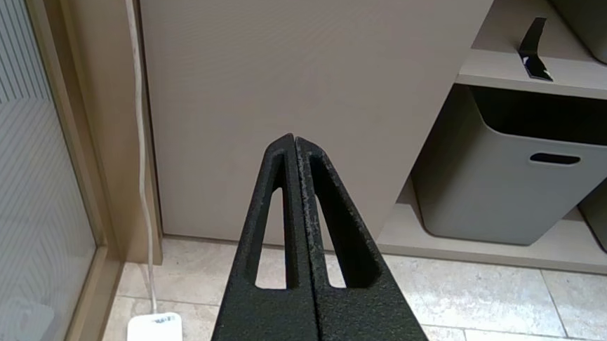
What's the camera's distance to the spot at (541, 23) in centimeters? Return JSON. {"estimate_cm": 65.2}
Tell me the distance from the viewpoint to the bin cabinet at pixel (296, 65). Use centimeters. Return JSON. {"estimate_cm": 58.3}
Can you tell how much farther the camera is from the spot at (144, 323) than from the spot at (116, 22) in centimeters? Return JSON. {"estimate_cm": 25.6}
